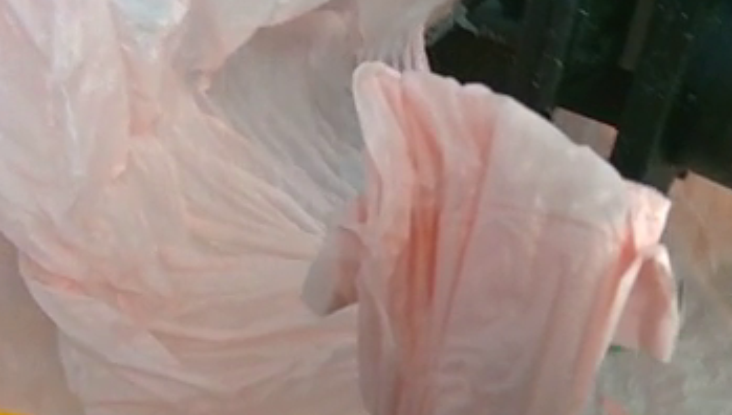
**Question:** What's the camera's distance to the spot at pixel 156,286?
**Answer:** Depth: 222 mm.

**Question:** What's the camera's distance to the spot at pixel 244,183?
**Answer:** Depth: 230 mm.

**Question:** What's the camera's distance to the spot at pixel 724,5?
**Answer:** Depth: 188 mm.

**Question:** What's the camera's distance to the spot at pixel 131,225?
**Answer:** Depth: 218 mm.

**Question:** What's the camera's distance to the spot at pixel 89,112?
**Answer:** Depth: 206 mm.

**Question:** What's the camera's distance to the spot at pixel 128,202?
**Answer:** Depth: 218 mm.

